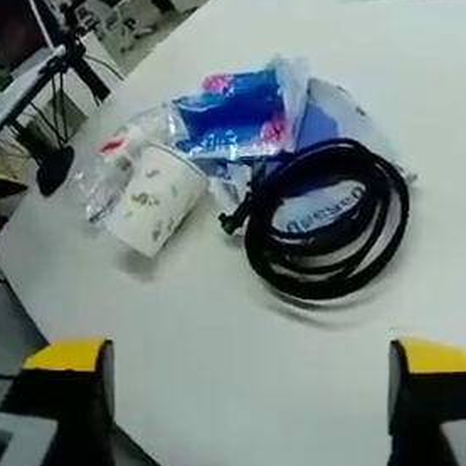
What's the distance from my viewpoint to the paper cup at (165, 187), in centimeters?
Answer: I'd estimate 27.3 centimeters.
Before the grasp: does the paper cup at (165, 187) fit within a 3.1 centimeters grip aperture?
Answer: no
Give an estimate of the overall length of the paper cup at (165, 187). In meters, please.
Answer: It's 0.082 meters long.
